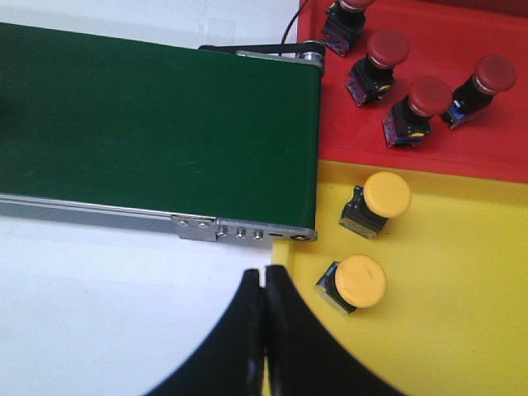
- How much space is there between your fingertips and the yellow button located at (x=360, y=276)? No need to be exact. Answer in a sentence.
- That's about 0.20 metres.
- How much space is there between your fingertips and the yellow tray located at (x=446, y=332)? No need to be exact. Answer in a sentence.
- That's about 0.31 metres.
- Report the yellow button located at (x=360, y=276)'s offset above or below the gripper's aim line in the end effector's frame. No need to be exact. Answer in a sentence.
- It's 0.09 metres down in the gripper's frame.
